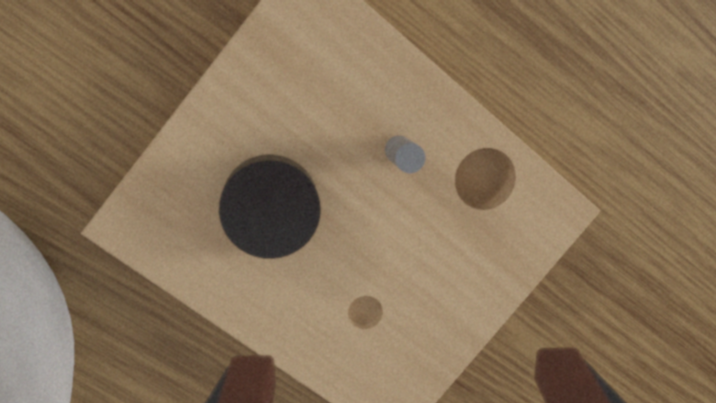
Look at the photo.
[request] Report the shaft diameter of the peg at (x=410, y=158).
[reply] 9 mm
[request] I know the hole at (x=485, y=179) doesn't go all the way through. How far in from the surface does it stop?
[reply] 13 mm
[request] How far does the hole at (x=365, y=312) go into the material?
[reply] 4 mm
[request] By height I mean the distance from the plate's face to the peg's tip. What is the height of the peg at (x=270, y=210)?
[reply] 13 mm
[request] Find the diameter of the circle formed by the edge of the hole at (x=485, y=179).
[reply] 21 mm
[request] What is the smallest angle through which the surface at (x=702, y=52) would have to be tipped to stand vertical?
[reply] 90 deg
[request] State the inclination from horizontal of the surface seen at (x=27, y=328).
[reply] 83 deg
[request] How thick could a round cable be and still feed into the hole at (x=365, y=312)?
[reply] 12 mm
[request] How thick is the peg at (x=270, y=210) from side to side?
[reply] 30 mm
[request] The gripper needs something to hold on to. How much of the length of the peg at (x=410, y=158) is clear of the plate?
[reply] 19 mm
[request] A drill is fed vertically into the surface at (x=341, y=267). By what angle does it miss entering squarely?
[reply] 0 deg
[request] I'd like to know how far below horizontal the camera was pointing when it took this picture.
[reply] 76 deg
